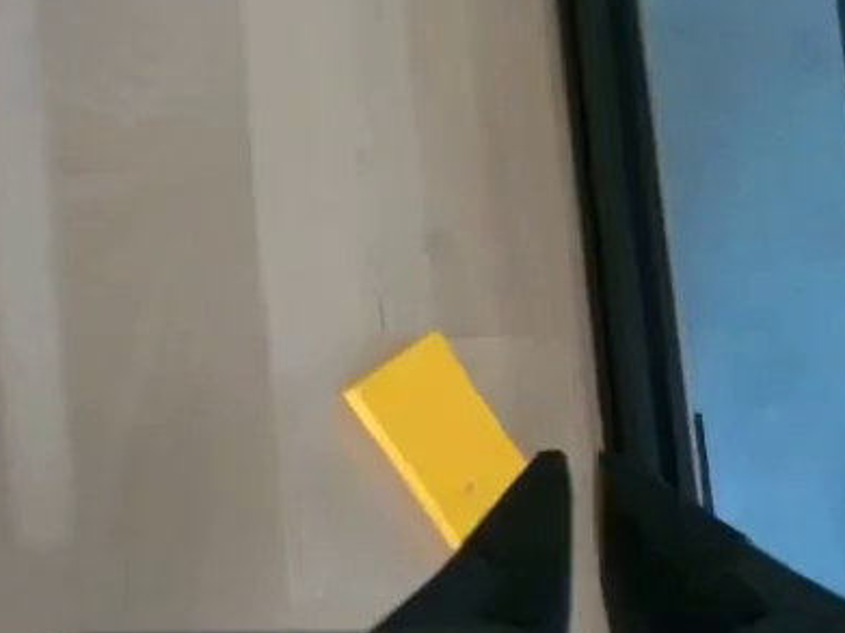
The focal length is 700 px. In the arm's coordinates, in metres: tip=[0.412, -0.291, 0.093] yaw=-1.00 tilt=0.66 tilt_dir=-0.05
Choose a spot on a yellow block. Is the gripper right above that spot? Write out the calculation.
Yellow block: pixel (422, 411)
Going straight down, the gripper lands at: (421, 492)
Gap right in the image ≈ 0.000 m
Gap up in the image ≈ 0.022 m
Image right, in the arm's axes = (cos(yaw), sin(yaw)) = (cos(-1.00), sin(-1.00)) = (0.540, -0.841)
Image up, in the arm's axes = (-sin(yaw), cos(yaw)) = (0.841, 0.540)
Move = gap right × image right + gap up × image up = 0.000 × (0.540, -0.841) + 0.022 × (0.841, 0.540) = (0.019, 0.012) m
Goal = tip + move = (0.412, -0.291) + (0.019, 0.012) = (0.431, -0.279) m
Length of the move = √(0.019² + 0.012²) = 0.022 m
Lined up (within 0.02 m)? 0.022 ≥ 0.02, so no
